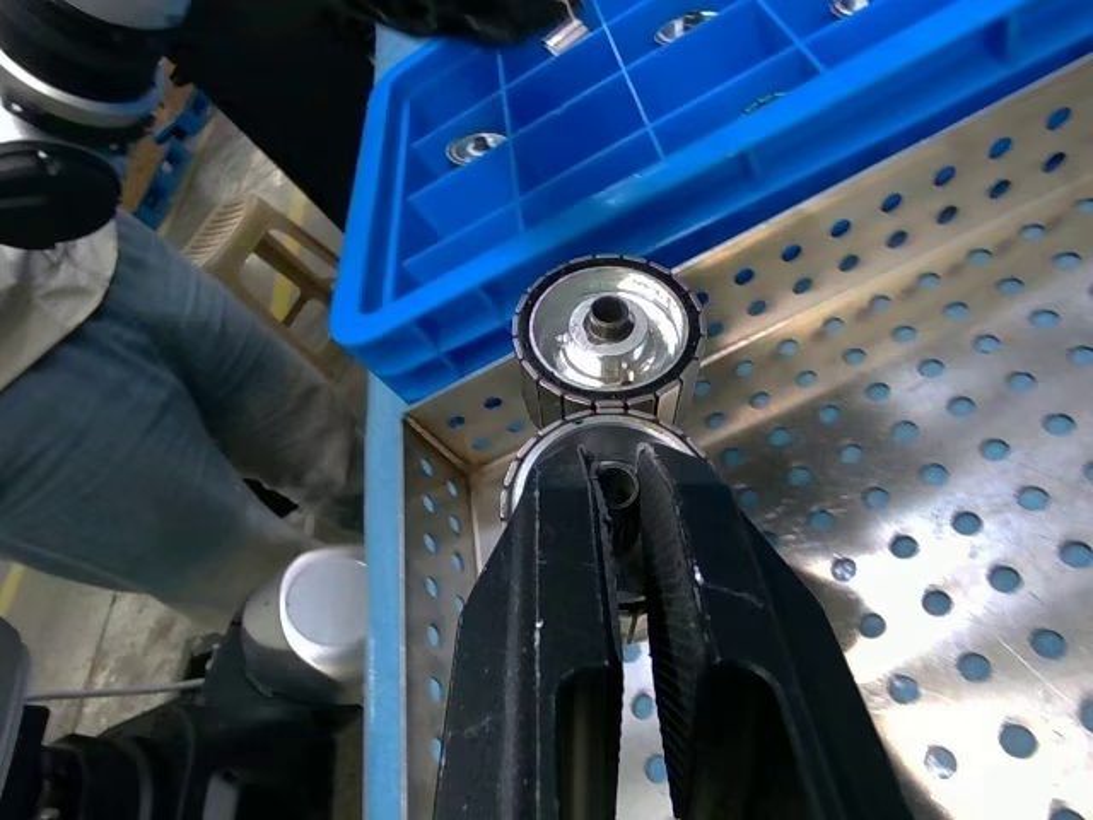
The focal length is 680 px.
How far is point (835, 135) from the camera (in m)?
0.188
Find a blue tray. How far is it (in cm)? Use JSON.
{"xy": [642, 149], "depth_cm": 24.8}
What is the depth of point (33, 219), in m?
0.290
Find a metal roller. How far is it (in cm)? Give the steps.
Location: (608, 332)
Endpoints: (515, 344), (704, 337)
Apparent size = sqrt((704 - 515)^2 + (344 - 337)^2) = 189 px
Actual size ≈ 3.4 cm
Distance from the camera = focal length * actual size / apparent size = 680 * 3.4 / 189 = 12.2 cm
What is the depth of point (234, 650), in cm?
37.3
